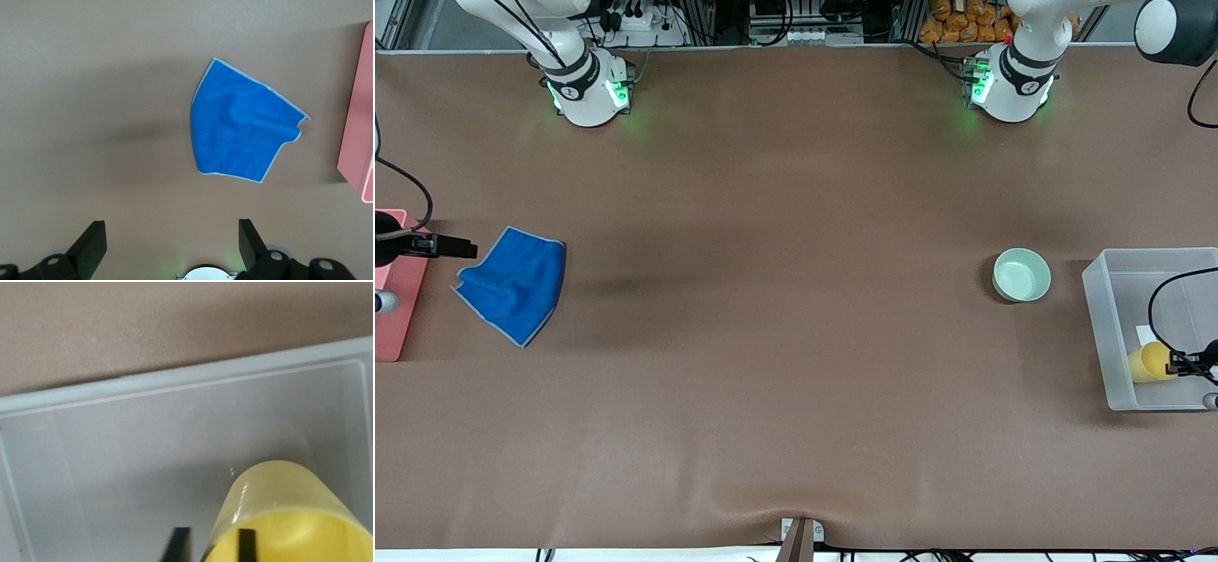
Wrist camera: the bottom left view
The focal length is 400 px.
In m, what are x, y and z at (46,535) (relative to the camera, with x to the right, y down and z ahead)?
(-0.082, 0.068, 0.252)

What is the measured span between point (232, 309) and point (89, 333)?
7.8 cm

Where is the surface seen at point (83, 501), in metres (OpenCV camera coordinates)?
(-0.060, 0.047, 0.245)

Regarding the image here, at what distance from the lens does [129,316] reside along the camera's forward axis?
0.220 metres

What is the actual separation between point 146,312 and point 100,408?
5.9cm

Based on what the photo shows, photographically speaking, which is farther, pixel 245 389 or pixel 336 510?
pixel 245 389

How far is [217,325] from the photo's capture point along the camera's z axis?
215 mm

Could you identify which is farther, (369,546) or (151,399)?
(151,399)

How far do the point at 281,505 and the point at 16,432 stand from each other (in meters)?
0.165

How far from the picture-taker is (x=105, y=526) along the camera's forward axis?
0.810 ft

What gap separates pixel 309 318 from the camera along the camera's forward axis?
0.681 feet

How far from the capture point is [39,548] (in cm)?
25.4

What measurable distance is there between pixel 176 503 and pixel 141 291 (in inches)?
4.75

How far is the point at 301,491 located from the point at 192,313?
112 millimetres

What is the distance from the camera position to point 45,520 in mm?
250

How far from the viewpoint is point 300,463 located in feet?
0.736

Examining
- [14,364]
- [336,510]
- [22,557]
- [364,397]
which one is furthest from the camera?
[22,557]

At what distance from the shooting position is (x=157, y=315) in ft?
0.714

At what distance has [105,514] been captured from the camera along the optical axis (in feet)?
0.804

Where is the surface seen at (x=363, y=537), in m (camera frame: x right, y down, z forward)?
(0.072, 0.047, 0.156)

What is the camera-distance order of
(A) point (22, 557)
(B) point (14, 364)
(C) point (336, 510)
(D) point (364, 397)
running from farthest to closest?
(A) point (22, 557) → (B) point (14, 364) → (D) point (364, 397) → (C) point (336, 510)

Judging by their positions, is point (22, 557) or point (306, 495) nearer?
point (306, 495)

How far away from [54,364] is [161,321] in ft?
0.210
